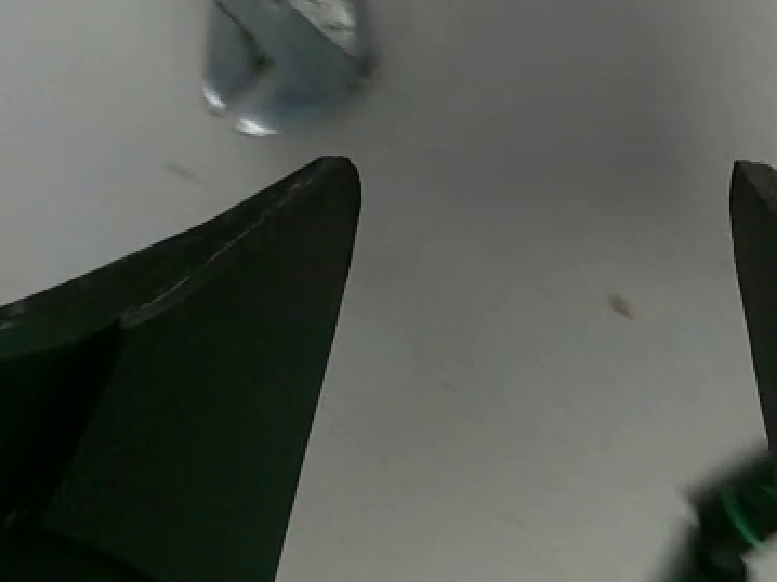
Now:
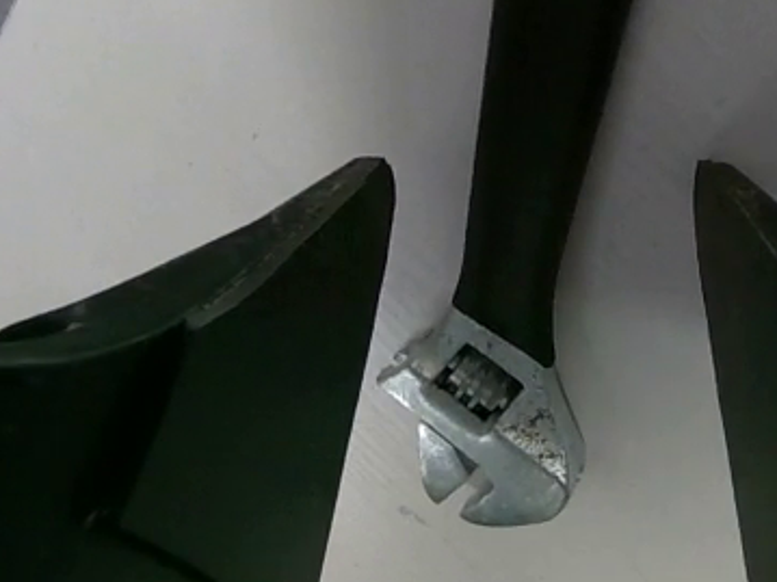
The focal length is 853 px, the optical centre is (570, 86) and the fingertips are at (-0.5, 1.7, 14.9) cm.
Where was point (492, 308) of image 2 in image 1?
out of view
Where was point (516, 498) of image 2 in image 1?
[298, 78]
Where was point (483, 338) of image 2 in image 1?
out of view
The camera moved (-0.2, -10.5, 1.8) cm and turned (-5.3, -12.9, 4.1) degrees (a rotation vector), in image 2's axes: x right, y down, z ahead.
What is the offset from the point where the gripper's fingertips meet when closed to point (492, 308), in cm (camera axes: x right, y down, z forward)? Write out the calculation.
In image 1: out of view, so can't triangulate
Estimated depth ≈ 17.3 cm
Right of the camera = (x - centre x) × depth / focal length = (492 - 570) × 17.3 / 853 = -1.6 cm
Down from the camera = (y - centre y) × depth / focal length = (308 - 86) × 17.3 / 853 = 4.5 cm
From the fingertips = (right, down, depth) - fingertips = (-1.6, 4.5, 17.3) - (-0.5, 1.7, 14.9) = (-1.1, 2.8, 2.4) cm
Would closing now pinch that exact spot? no
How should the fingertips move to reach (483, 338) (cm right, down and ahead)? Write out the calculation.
In image 1: out of view, so can't triangulate
Estimated depth ≈ 17.7 cm
Right of the camera = (x - centre x) × depth / focal length = (483 - 570) × 17.7 / 853 = -1.8 cm
Down from the camera = (y - centre y) × depth / focal length = (338 - 86) × 17.7 / 853 = 5.2 cm
From the fingertips = (right, down, depth) - fingertips = (-1.8, 5.2, 17.7) - (-0.5, 1.7, 14.9) = (-1.3, 3.5, 2.8) cm
Would closing now pinch that exact spot? no
